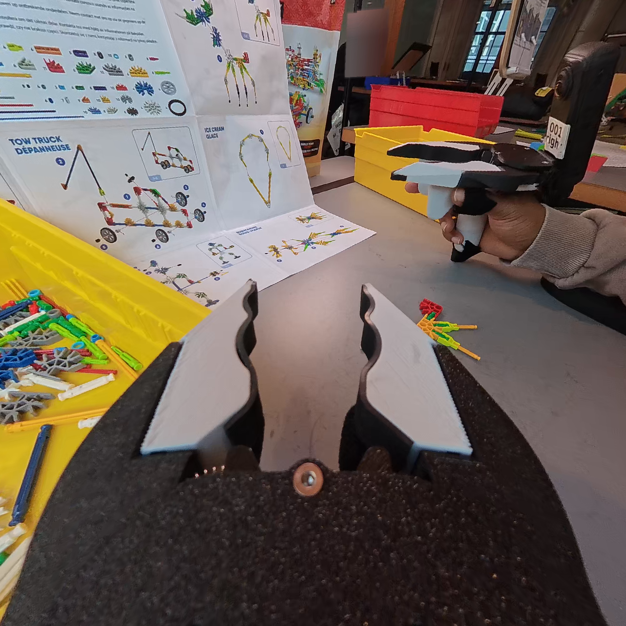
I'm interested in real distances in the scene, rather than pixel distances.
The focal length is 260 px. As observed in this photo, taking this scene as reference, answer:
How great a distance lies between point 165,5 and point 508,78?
1147mm

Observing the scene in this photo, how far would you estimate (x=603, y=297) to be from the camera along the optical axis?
301 millimetres

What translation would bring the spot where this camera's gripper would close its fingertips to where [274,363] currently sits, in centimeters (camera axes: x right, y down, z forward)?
(-3.4, 5.9, 8.2)

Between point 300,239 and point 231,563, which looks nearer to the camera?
point 231,563

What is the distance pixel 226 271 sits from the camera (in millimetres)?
331

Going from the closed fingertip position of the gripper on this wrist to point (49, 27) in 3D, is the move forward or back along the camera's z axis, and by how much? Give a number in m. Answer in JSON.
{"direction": "forward", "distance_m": 0.080}

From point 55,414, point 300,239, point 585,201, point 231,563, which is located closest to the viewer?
point 231,563

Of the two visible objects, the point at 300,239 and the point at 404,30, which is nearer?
the point at 300,239

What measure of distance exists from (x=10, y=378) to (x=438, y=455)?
0.928 ft

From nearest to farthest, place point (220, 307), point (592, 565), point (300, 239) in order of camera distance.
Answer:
point (220, 307) → point (592, 565) → point (300, 239)

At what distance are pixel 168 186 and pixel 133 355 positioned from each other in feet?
0.751

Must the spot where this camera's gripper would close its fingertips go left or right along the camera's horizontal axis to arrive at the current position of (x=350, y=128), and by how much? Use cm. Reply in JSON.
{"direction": "right", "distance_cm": 11.3}

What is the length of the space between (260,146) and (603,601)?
0.537 metres

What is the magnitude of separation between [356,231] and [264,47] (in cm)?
28.6

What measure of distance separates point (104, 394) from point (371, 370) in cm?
21.6

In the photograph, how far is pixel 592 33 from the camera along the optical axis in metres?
4.141

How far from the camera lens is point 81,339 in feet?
0.756

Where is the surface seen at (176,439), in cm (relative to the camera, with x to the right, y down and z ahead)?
(-3.3, 3.0, 6.3)

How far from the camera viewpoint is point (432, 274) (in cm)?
35.4

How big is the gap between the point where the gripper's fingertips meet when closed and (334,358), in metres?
0.107

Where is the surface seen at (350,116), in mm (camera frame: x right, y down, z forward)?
(388, -2001, 2680)

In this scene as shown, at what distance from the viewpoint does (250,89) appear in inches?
14.59

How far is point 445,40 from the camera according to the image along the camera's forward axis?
4842mm

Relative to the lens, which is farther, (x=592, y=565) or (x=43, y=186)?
(x=43, y=186)

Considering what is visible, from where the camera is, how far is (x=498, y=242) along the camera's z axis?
321mm

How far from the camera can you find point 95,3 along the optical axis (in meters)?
0.247

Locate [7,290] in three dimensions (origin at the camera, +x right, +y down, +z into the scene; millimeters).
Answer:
(-296, -21, 254)
